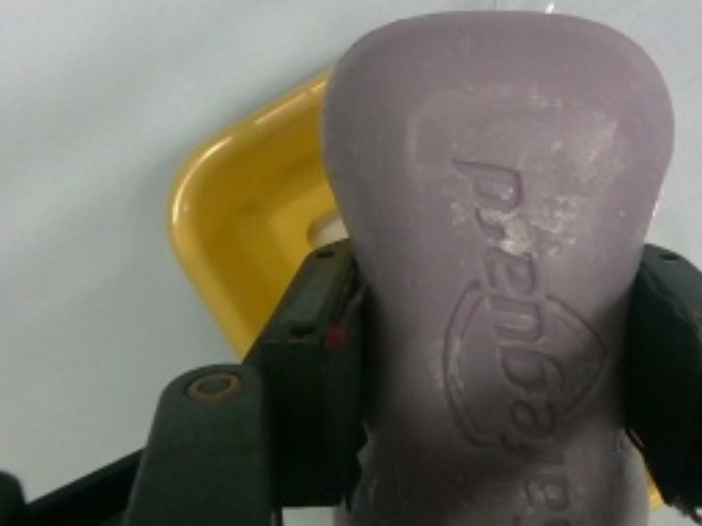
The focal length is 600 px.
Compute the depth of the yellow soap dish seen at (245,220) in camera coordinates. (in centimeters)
Close to 16.1 centimeters.
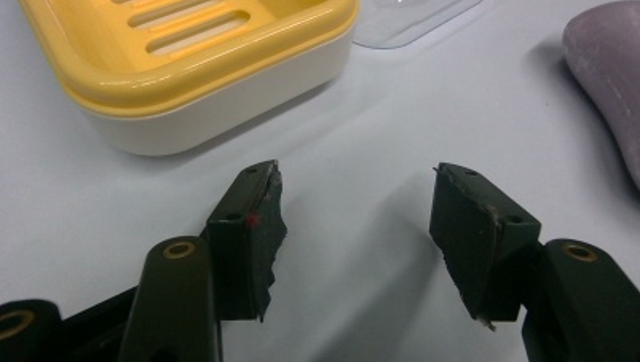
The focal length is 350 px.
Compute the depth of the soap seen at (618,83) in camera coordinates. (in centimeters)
Close to 12.2 centimeters.
